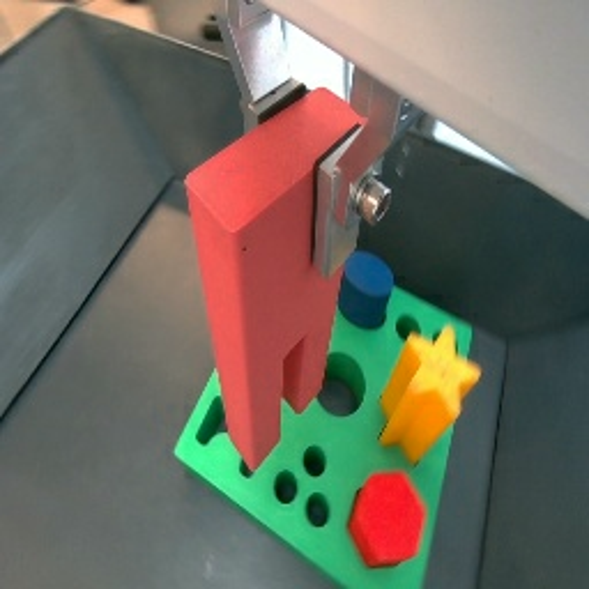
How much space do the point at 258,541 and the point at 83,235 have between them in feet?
1.158

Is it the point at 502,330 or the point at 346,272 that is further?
the point at 502,330

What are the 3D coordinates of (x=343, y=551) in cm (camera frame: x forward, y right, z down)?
(30.0, 4.7, 16.2)

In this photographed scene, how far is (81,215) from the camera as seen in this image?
1.514 ft

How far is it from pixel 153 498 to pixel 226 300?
11.78 inches

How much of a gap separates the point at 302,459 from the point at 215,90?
344 mm

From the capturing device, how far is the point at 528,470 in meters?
0.345

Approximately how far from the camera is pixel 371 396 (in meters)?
0.355

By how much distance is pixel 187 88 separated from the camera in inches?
18.33

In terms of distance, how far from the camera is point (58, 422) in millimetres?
394

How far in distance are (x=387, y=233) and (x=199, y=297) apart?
24.4 centimetres

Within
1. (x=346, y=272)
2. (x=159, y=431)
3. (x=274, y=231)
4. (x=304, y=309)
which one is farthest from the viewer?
(x=159, y=431)

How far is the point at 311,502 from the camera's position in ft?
1.116

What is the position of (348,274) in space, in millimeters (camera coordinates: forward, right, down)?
(355, 60, -15)

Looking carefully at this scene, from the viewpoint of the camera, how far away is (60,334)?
0.435 m

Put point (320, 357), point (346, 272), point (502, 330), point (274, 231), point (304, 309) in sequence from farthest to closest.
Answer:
1. point (502, 330)
2. point (346, 272)
3. point (320, 357)
4. point (304, 309)
5. point (274, 231)

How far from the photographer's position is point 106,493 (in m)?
0.364

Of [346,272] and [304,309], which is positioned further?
[346,272]

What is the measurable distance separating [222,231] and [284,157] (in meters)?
0.030

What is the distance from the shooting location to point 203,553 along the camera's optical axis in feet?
1.124

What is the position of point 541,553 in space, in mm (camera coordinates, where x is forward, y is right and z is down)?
(306, 218, 167)

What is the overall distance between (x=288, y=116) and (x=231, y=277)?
0.164 feet

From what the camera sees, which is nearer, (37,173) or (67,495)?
(67,495)
